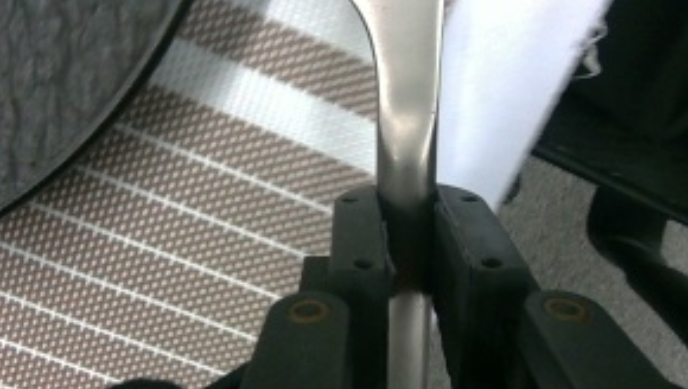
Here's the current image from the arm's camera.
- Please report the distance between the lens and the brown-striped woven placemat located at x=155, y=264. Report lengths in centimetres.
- The depth is 13.0 centimetres.
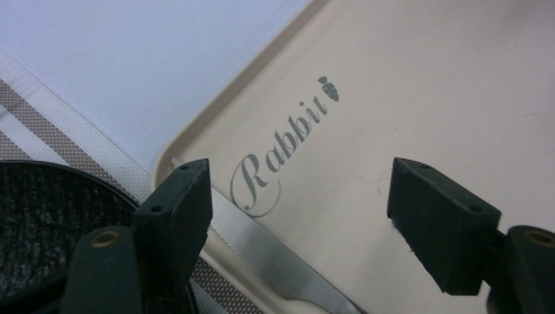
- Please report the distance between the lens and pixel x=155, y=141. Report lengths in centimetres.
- The depth is 18.1 centimetres.
